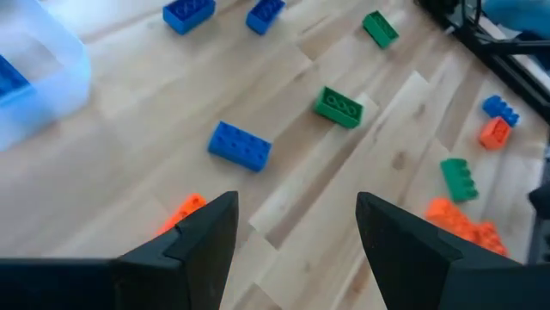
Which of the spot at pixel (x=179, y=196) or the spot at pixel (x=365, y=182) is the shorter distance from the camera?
The spot at pixel (x=179, y=196).

